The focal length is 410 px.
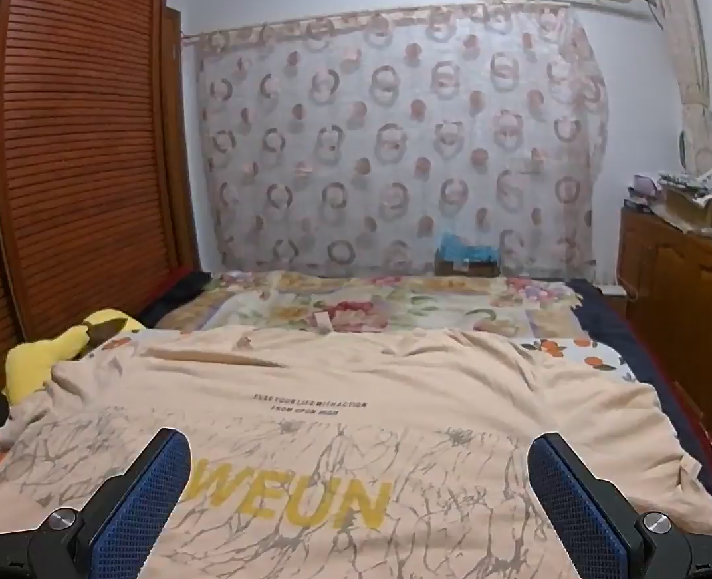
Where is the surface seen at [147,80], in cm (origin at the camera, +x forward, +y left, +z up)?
(118.2, 73.3, 75.3)

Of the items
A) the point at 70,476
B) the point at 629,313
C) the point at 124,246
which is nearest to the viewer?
the point at 70,476

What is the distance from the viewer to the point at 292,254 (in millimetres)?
2354

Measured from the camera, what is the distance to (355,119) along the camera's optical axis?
2.062 m

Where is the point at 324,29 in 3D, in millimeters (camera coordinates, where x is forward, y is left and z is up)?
(1921, 172, 1429)

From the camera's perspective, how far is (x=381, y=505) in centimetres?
23.9

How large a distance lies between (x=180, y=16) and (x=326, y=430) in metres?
2.730

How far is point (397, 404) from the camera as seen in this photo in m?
0.347

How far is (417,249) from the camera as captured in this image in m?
2.217

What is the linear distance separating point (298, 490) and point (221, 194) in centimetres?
230.8

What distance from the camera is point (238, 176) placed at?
2262 millimetres

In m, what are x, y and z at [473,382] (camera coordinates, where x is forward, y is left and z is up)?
(0.368, -0.110, -0.086)

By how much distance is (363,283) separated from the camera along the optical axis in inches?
61.15

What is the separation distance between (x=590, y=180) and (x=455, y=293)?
117.5 cm

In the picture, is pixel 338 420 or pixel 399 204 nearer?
pixel 338 420

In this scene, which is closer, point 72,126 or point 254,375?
point 254,375

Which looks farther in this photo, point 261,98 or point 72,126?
point 261,98

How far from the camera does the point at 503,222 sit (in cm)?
207.3

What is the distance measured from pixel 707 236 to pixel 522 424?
154.4 cm

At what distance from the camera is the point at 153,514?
78 mm

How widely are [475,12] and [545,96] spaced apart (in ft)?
1.908

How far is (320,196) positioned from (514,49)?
134.6 centimetres

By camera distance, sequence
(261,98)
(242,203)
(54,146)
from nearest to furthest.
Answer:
(54,146), (261,98), (242,203)
